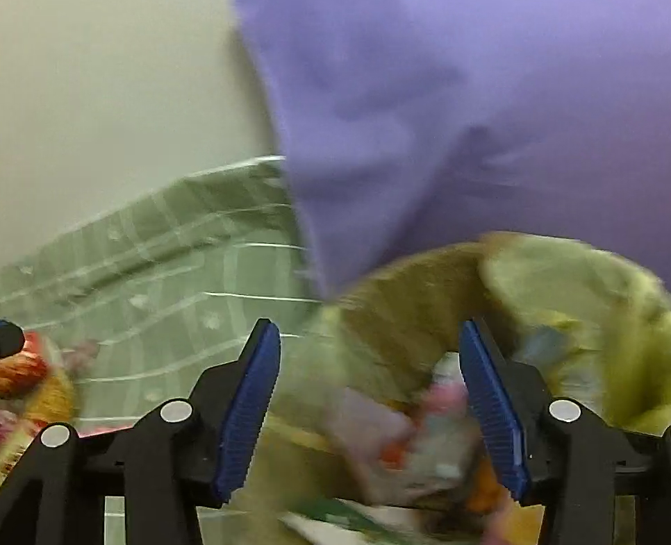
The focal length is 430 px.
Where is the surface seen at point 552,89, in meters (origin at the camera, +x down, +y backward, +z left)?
(-0.122, -0.245, -0.147)

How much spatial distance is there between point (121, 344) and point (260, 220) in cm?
20.3

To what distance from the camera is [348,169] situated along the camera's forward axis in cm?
29.9

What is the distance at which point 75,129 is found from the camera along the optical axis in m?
0.369

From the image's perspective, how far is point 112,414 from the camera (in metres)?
0.352

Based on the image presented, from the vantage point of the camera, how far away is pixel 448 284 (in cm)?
24.8

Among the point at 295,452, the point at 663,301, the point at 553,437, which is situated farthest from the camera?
the point at 295,452

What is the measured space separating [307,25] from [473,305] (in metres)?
0.236

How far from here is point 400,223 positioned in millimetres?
295

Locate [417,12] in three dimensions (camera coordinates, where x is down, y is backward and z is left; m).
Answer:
(-0.182, -0.258, -0.056)

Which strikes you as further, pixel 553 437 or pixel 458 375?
pixel 458 375

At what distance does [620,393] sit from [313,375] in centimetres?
16.0

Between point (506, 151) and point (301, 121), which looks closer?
point (506, 151)

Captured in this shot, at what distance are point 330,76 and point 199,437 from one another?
0.285 metres

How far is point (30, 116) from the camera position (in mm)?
352

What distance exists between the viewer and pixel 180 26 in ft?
1.054

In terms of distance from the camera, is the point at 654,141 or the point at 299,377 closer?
the point at 299,377

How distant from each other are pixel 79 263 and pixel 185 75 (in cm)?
23.7

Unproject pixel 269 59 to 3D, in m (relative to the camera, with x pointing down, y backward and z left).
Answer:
(-0.165, -0.303, 0.054)

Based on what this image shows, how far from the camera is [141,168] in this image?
1.322ft

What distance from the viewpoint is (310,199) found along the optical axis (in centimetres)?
31.7

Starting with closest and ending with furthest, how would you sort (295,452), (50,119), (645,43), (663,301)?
(663,301) < (295,452) < (645,43) < (50,119)

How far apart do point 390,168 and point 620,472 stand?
0.254 m
